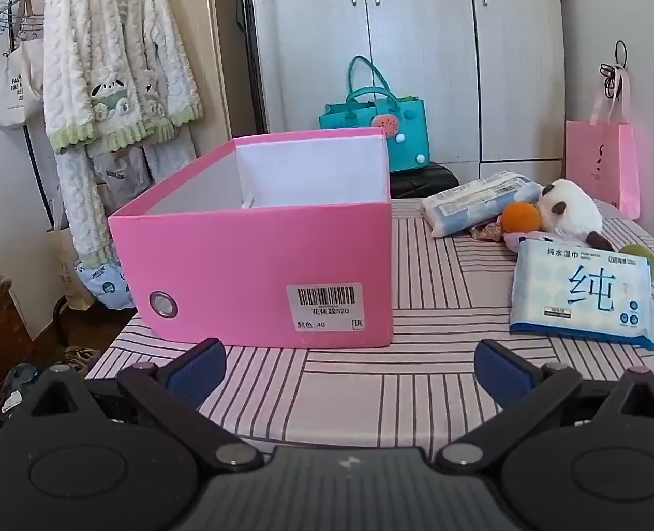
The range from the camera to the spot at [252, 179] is 516 mm.
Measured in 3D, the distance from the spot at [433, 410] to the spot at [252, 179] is 399 mm.
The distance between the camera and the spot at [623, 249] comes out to 297 mm.
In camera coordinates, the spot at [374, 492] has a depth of 52 mm.
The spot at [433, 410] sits 217 mm from the camera.
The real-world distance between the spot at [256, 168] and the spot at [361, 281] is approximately 321 mm.
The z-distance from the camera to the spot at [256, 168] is 509 mm.
